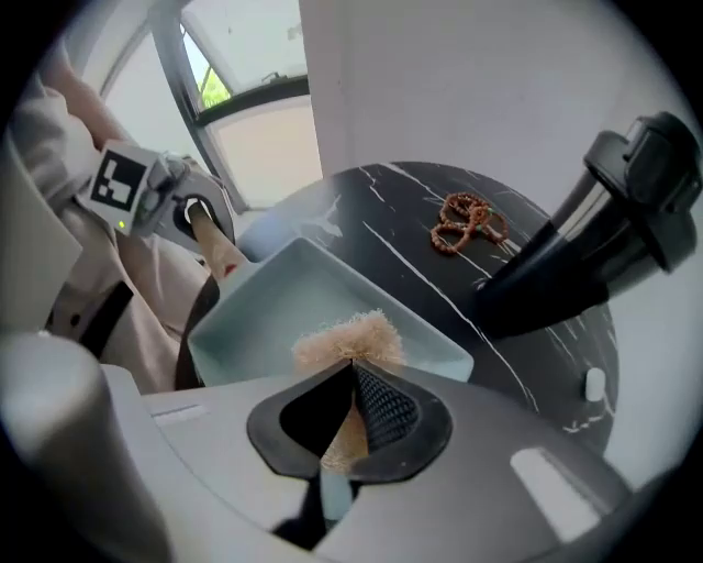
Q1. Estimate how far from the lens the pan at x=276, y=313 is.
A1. 16.1 centimeters

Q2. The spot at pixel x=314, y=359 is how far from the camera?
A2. 11.6 centimeters

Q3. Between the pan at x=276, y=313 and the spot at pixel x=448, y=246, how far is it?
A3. 21.6 centimeters

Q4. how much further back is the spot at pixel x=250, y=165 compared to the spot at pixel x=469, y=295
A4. 81.3 centimeters

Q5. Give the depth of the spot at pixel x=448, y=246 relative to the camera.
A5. 19.0 centimeters

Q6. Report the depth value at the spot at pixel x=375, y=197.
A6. 25.5 centimeters

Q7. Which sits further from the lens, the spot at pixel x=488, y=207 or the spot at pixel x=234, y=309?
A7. the spot at pixel x=488, y=207

